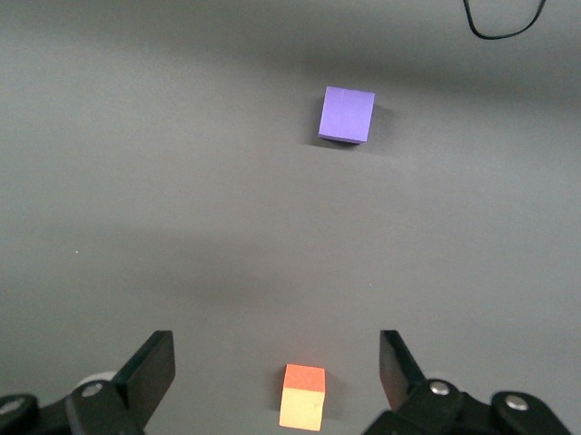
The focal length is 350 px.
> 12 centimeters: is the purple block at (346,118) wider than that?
nope
